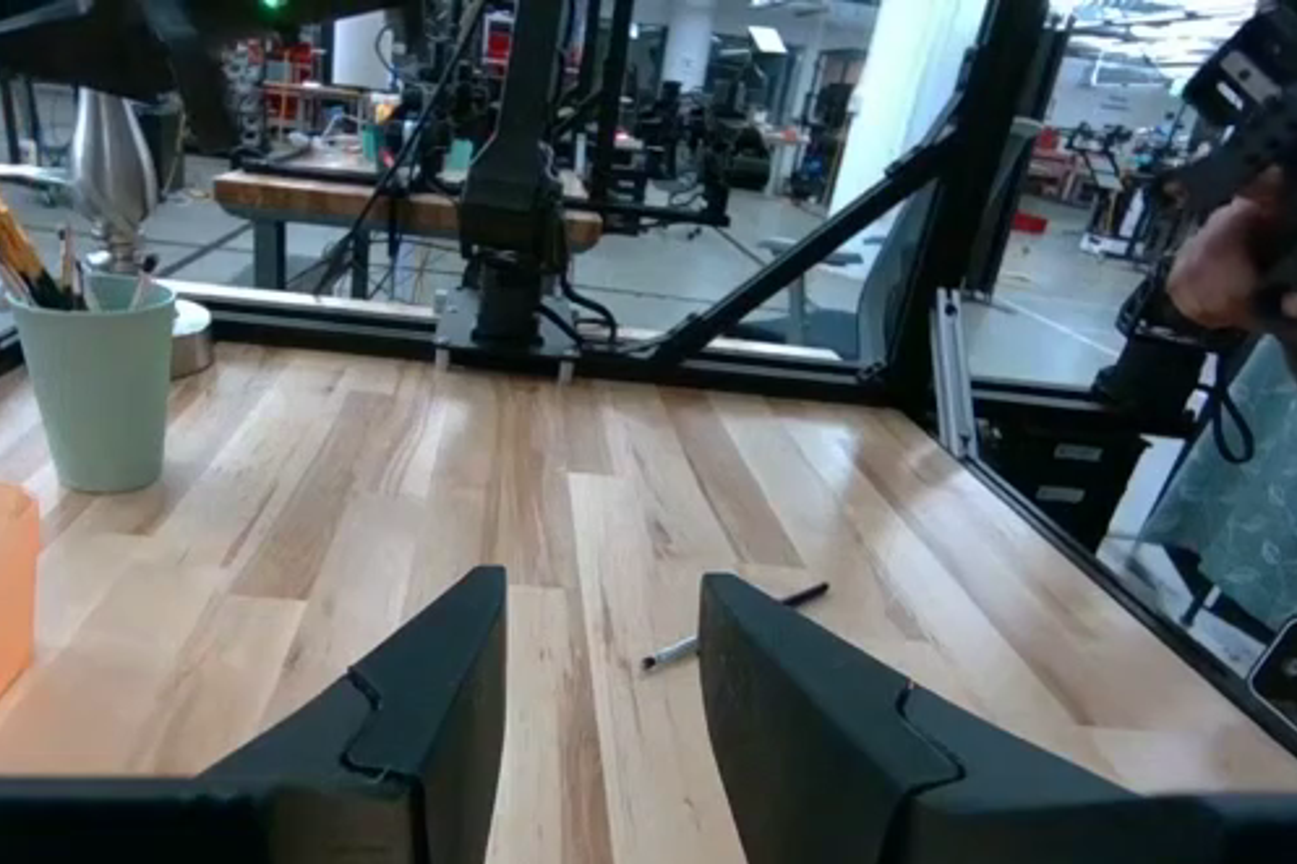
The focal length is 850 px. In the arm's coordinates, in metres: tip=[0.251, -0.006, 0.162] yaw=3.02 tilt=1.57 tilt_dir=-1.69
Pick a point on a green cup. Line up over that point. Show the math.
Green cup: at (103, 385)
Spot straight below the gripper: below the image
Gap right in the image: about -0.233 m
Gap up in the image: about 0.338 m
Image right, in the arm's axes = (cos(yaw), sin(yaw)) = (cos(3.02), sin(3.02)) = (-0.993, 0.121)
Image up, in the arm's axes = (-sin(yaw), cos(yaw)) = (-0.121, -0.993)
Move = gap right * image right + gap up * image up = -0.233 * (-0.993, 0.121) + 0.338 * (-0.121, -0.993) = (0.190, -0.364) m
Goal = tip + move = (0.251, -0.006) + (0.190, -0.364) = (0.441, -0.370) m
Length of the move = sqrt(0.190^2 + (-0.364)^2) = 0.411 m
Lined up before moving (within 0.02 m)? 0.411 >= 0.02, so no
